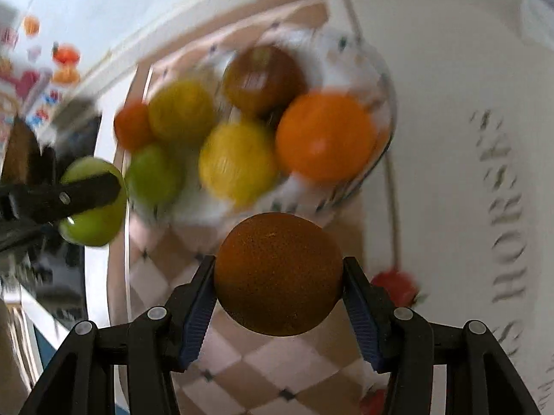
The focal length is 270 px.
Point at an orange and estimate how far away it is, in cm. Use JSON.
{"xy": [324, 134], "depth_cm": 14.3}
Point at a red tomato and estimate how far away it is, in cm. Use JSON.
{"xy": [400, 286], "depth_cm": 14.4}
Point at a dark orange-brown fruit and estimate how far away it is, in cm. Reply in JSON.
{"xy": [277, 267], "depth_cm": 9.0}
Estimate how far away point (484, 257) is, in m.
0.14
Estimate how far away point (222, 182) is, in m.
0.17
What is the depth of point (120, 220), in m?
0.14
